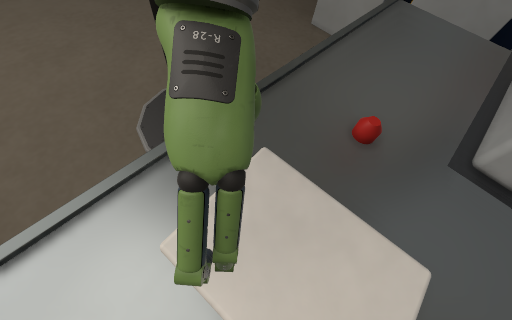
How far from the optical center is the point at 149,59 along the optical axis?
6.237 feet

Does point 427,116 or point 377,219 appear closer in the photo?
point 377,219

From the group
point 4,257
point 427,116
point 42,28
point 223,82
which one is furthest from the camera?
point 42,28

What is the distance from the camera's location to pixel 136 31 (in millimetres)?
2078

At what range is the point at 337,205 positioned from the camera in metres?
0.339

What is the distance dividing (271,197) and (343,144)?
1.038 ft

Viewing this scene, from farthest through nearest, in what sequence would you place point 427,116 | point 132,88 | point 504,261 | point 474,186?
point 132,88, point 427,116, point 474,186, point 504,261

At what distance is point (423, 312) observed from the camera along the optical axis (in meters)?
0.393

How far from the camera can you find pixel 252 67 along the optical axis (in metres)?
0.127

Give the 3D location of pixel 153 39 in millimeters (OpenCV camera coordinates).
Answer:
(-925, -1088, 2042)

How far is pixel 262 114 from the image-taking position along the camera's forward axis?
1.937 ft

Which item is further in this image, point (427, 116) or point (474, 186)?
point (427, 116)

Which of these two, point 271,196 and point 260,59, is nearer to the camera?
point 271,196

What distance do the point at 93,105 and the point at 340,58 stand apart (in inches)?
65.53

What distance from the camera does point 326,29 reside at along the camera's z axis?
235.1 cm

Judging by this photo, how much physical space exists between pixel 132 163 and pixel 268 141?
0.301 meters

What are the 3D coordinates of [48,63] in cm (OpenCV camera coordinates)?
(-162.0, -75.4, 176.6)

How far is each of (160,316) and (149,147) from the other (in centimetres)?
95.8

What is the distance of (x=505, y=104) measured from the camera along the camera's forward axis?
2.122 ft

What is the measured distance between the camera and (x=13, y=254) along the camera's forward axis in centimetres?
37.0

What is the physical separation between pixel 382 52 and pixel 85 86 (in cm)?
193.7

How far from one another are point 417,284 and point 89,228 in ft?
1.727

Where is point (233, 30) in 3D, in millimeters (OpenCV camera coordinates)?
(-12, -68, 119)
